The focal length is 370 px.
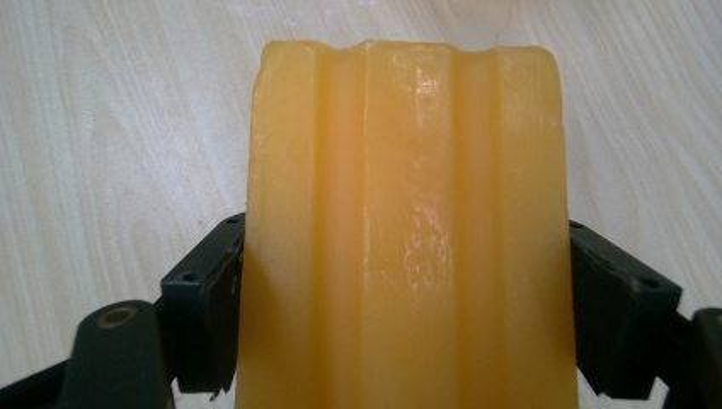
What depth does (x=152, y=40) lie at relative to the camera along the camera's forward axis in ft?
0.547

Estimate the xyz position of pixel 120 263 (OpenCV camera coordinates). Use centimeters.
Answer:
(-9.9, 2.4, 15.1)

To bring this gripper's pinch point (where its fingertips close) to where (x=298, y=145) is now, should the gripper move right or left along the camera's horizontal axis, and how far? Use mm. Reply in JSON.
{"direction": "left", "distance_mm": 22}

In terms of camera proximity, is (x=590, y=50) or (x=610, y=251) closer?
(x=610, y=251)

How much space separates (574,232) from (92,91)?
0.632 ft

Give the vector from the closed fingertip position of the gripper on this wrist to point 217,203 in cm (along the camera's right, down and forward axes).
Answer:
(-6.9, -0.7, 4.2)

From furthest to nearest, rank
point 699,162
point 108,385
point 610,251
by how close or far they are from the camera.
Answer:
1. point 699,162
2. point 610,251
3. point 108,385

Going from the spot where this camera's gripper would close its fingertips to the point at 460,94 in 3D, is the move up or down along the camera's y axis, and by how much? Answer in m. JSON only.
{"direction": "up", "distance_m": 0.031}

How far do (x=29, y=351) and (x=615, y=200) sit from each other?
0.805 ft

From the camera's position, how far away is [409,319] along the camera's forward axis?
7.3 centimetres

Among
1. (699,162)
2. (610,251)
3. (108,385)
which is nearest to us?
(108,385)

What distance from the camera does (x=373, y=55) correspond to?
8.1 cm

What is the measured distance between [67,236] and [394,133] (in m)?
0.151

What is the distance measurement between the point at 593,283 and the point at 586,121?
0.378 ft

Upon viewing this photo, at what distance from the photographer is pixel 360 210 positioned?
0.076m

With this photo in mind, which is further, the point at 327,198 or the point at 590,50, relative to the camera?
the point at 590,50

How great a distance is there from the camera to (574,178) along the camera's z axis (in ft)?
0.510

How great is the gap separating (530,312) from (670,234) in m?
0.122

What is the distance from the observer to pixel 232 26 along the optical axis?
167 millimetres

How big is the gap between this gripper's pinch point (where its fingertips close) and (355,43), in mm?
95

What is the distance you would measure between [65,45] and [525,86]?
0.195 metres

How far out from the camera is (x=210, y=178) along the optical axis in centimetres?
15.6

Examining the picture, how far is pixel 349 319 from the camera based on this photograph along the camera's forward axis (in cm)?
7.4

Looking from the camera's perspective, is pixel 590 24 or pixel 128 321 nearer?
pixel 128 321

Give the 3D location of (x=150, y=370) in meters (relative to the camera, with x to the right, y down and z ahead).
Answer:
(-0.029, 0.023, 0.051)

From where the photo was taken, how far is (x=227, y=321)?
0.234 feet

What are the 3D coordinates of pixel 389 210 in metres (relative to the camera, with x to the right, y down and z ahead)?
(0.006, 0.001, 0.076)
